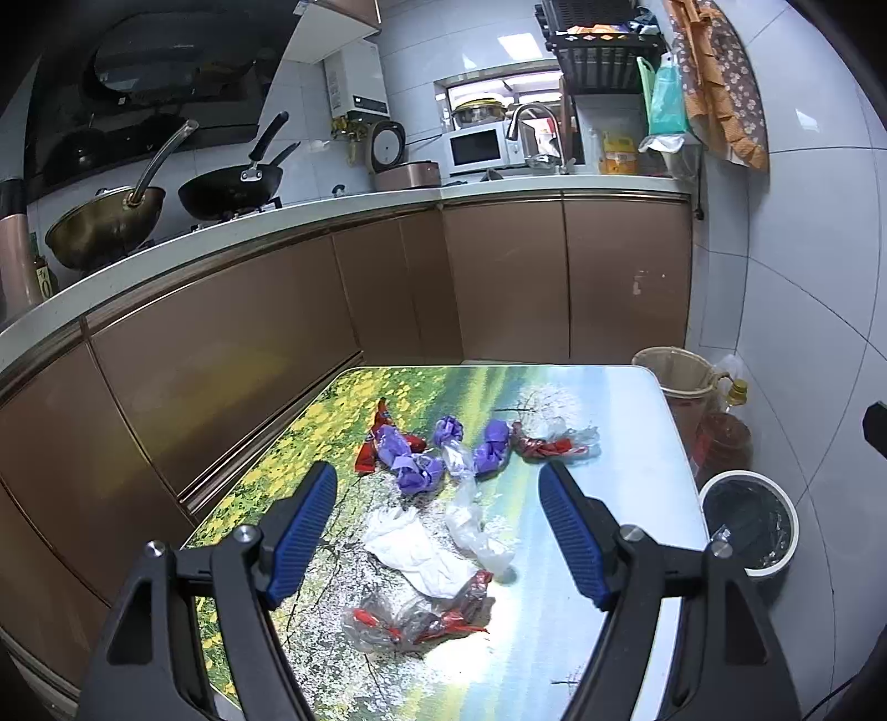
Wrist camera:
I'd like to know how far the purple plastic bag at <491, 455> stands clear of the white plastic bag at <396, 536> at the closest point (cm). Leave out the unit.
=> 8
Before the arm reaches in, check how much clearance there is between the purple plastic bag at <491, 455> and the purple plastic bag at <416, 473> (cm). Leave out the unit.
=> 4
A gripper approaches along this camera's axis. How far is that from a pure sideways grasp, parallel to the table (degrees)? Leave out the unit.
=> 26
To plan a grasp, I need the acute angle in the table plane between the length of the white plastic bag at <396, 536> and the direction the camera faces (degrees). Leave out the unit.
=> 44
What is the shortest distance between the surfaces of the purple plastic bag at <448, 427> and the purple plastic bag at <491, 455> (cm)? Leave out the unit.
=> 3
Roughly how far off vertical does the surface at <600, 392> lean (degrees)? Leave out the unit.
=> 90
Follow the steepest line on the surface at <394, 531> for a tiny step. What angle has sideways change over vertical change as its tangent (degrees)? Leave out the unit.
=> 76
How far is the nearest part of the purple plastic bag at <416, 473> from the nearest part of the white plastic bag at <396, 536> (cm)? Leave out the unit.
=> 3
